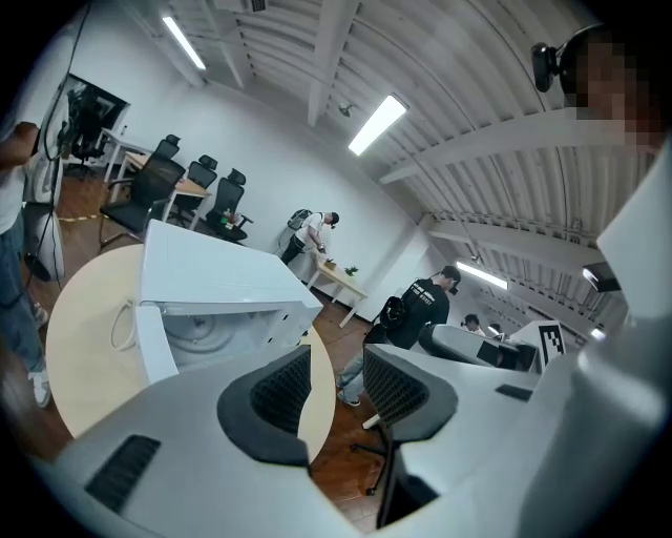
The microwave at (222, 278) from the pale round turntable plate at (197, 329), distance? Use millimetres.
221 mm
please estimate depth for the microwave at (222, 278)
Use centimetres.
28.4 cm
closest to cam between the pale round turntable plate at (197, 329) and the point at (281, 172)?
the pale round turntable plate at (197, 329)
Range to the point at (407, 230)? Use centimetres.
334.6 cm
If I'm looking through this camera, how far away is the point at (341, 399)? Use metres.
1.304 m
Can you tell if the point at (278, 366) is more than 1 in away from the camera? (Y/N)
Y
